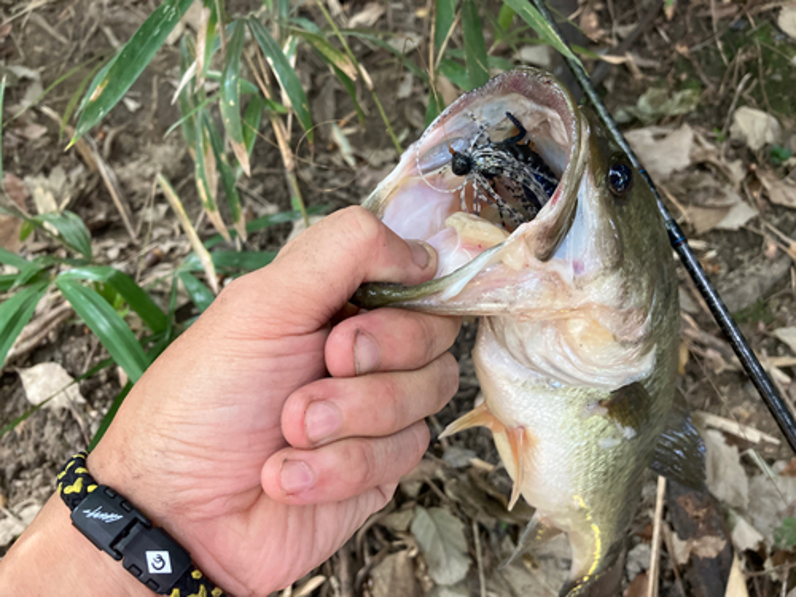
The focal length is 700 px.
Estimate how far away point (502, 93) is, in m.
0.28
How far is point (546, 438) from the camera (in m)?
0.35
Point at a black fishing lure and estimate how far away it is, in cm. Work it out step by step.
Pixel: (507, 172)
Edge pixels: (451, 152), (546, 201)
Apparent size = sqrt((546 - 451)^2 + (201 - 152)^2) = 107 px
Actual size ≈ 4.5 cm
Depth = focal length * actual size / apparent size = 700 * 4.5 / 107 = 29.4 cm
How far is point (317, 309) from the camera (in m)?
0.30
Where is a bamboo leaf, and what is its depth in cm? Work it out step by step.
Pixel: (234, 96)
Edge pixels: (233, 23), (247, 175)
Apparent size = sqrt((247 - 233)^2 + (175 - 23)^2) = 153 px
Actual size ≈ 8.7 cm
Depth = focal length * actual size / apparent size = 700 * 8.7 / 153 = 39.8 cm
